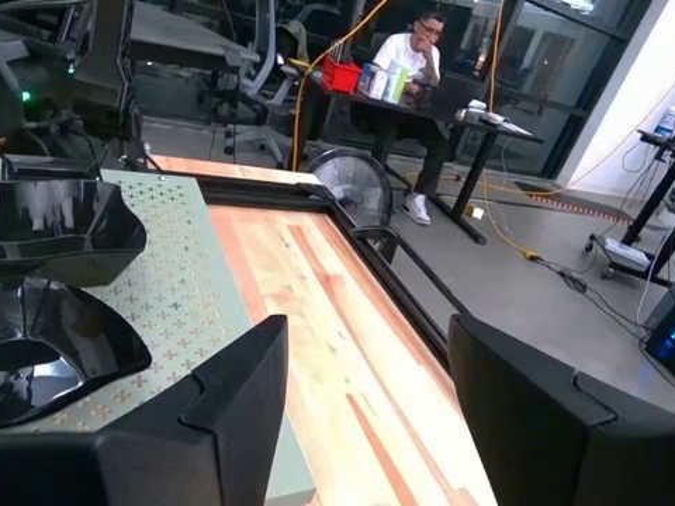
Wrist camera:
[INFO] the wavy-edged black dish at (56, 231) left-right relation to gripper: left
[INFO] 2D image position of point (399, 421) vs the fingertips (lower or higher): lower
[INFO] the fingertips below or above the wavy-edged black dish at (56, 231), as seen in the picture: below
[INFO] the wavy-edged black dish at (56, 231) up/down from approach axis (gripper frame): 0.03m down
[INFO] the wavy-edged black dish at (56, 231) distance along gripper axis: 0.18m
